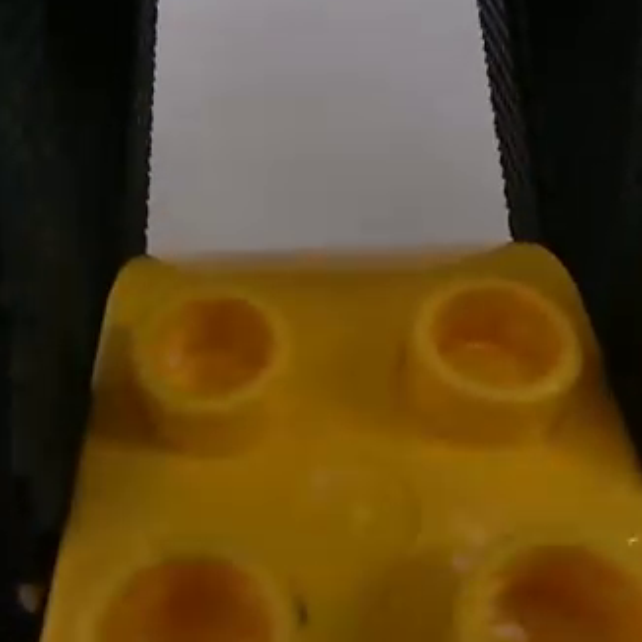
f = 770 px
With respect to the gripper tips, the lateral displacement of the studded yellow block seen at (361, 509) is 5 millimeters to the right.
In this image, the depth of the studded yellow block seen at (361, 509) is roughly 55 millimeters.
